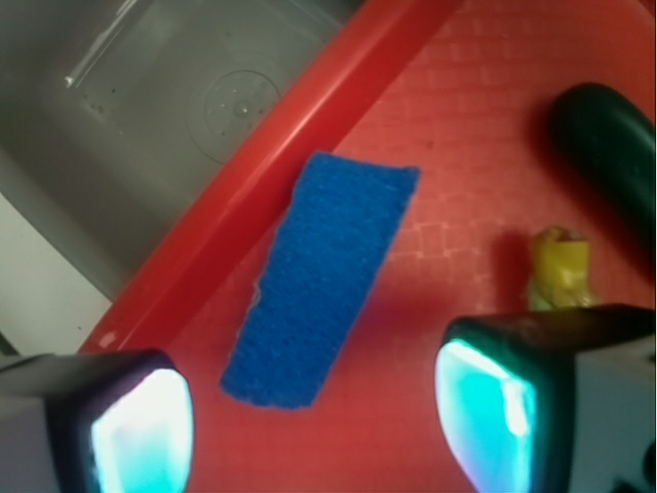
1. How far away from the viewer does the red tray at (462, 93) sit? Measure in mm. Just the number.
109
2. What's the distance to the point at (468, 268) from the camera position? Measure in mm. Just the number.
109
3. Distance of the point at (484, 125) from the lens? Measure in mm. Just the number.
109
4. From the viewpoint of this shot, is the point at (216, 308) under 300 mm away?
yes
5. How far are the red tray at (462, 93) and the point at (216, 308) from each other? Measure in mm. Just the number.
110
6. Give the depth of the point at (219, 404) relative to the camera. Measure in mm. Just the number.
114
